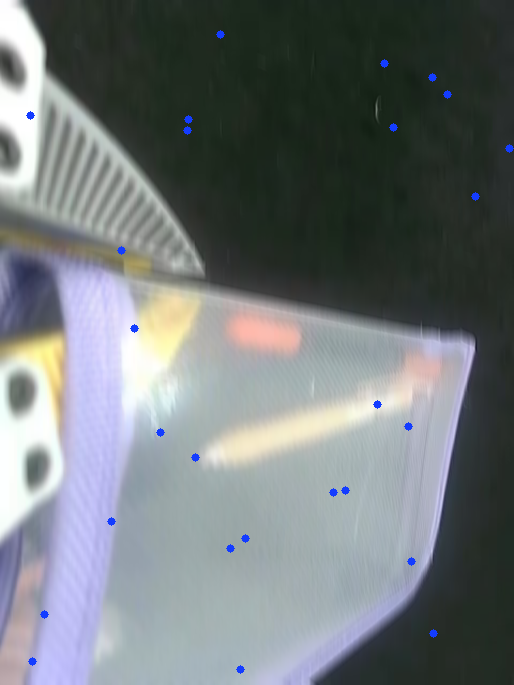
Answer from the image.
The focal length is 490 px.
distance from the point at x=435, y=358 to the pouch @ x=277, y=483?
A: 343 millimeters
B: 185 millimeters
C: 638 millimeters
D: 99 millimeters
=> D
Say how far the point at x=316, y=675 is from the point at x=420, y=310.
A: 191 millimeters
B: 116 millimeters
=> A
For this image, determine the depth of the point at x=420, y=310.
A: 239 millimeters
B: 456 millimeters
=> A
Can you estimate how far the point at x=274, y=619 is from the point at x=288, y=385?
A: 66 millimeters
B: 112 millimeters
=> B
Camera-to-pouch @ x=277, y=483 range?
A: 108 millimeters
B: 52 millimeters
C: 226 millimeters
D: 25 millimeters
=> C
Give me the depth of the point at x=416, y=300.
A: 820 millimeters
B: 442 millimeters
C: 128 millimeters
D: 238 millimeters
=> D
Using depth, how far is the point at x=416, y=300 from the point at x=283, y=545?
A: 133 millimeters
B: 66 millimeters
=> A
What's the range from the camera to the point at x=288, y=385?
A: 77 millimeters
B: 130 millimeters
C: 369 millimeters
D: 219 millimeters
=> D
